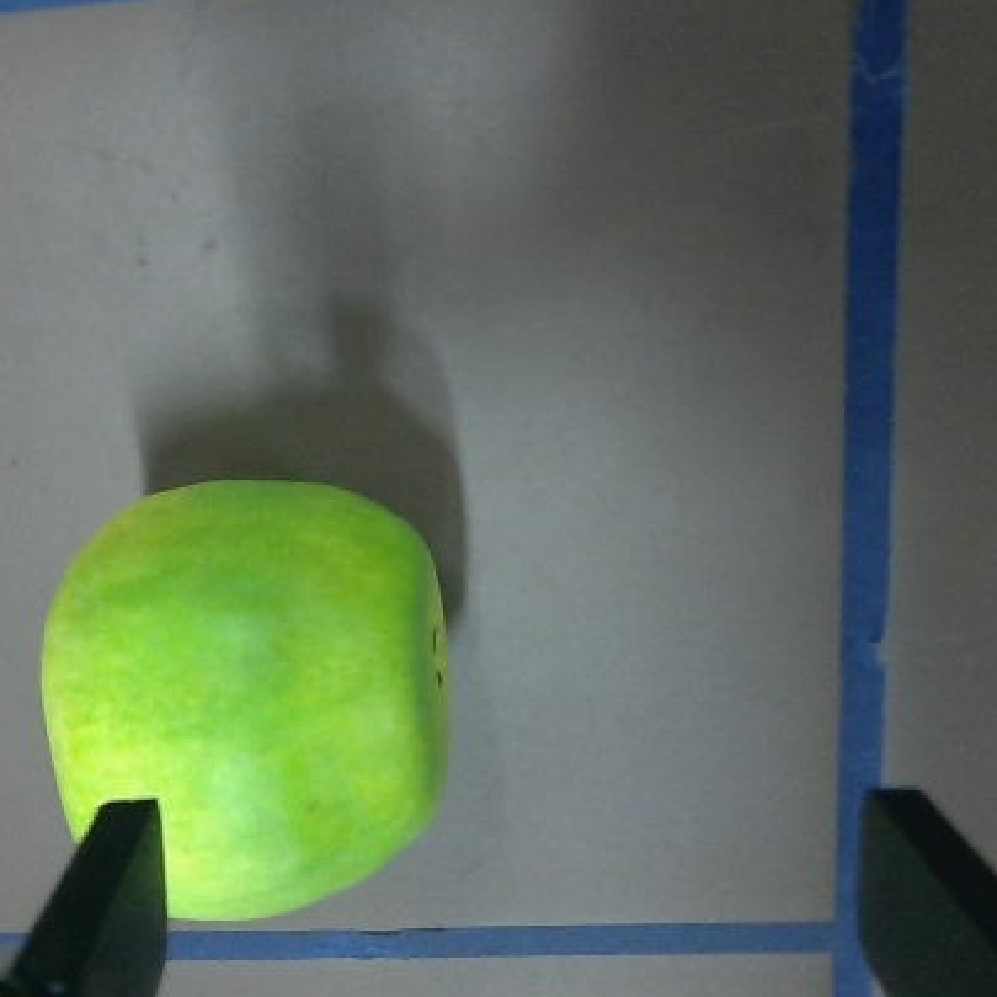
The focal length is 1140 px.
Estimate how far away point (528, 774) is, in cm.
27.2
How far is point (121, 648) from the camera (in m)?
0.19
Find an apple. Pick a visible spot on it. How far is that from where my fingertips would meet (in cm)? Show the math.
Where the fingertips would meet: at (503, 820), depth ≈ 16.0 cm
Apple: at (247, 633), depth ≈ 18.8 cm
Forward = object depth − fingertip depth = 18.8 − 16.0 = 2.8 cm
Right of the fingertips ≈ -4.0 cm
Down from the fingertips ≈ -2.1 cm
Distance = √(forward² + right² + down²) = √(2.8² + (-4.0)² + (-2.1)²) = 5.3 cm
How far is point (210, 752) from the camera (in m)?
0.18
